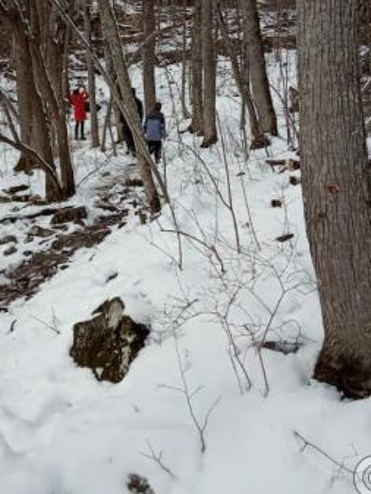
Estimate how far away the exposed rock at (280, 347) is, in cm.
282.0
